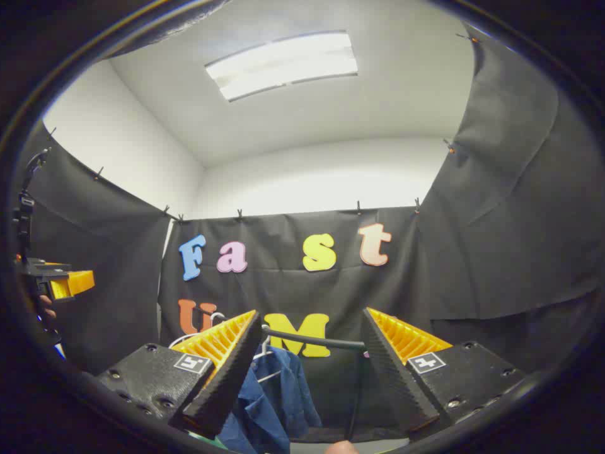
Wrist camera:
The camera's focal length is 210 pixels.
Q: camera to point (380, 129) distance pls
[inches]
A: 82.0 inches
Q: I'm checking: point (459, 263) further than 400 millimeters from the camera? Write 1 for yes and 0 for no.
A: 1
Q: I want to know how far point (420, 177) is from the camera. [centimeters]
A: 175.3 centimeters
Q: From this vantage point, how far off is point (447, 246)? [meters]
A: 0.744 meters
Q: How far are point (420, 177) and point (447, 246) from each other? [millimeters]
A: 1330 millimeters
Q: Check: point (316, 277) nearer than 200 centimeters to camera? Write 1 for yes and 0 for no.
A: 1
